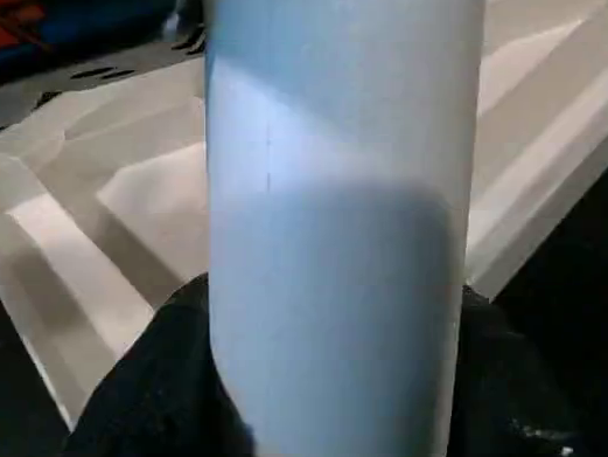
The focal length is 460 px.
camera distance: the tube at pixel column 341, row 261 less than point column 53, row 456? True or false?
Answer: True.
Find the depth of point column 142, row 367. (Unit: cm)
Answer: Roughly 6.7 cm from the viewpoint.
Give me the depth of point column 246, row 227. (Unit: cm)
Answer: 6.8 cm, roughly.
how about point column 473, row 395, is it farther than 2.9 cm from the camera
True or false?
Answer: True.
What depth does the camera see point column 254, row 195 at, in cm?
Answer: It's 6.7 cm away.
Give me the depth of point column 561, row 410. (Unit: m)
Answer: It's 0.062 m away.
